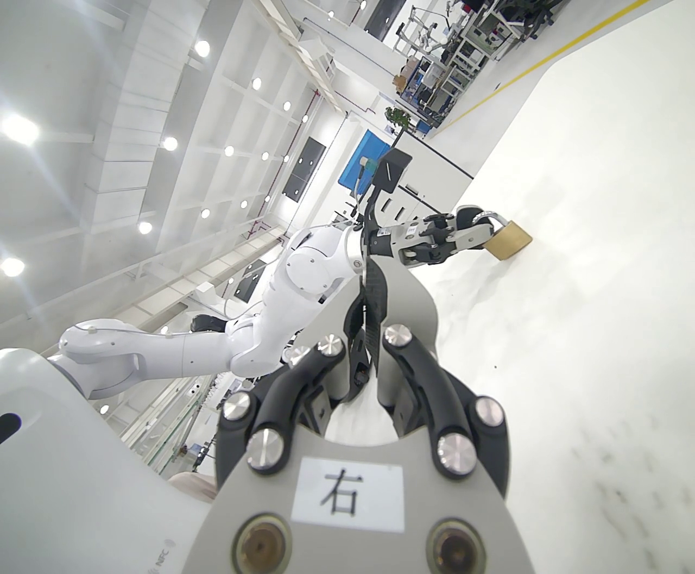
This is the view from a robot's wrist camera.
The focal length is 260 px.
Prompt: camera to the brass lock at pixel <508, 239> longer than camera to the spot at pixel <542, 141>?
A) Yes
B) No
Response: B

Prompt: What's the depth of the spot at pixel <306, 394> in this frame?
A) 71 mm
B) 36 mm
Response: A

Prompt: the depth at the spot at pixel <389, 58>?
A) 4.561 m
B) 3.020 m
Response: A

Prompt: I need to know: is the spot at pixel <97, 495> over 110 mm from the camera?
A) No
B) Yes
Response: B

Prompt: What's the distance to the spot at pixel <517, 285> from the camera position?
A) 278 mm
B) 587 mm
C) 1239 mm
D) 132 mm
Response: A

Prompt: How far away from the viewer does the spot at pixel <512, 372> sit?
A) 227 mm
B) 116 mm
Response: A

